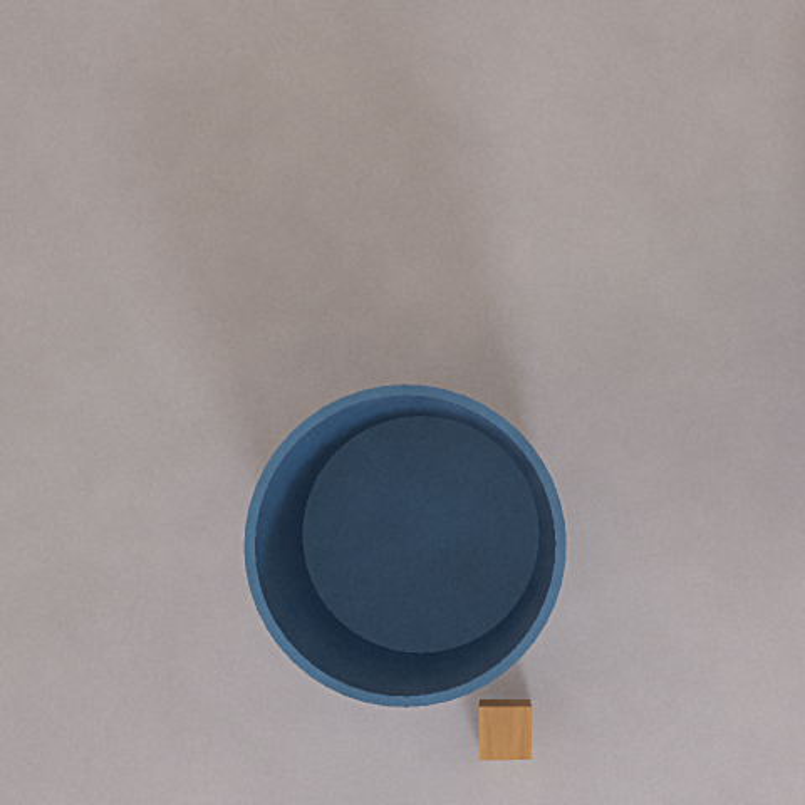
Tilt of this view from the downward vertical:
5 degrees
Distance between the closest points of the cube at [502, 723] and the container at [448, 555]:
1.8 centimeters
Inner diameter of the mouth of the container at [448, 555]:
10.3 centimeters
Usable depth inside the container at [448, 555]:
8.8 centimeters
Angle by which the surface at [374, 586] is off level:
0 degrees
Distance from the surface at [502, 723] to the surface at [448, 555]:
6.9 centimeters
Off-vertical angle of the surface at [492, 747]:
90 degrees
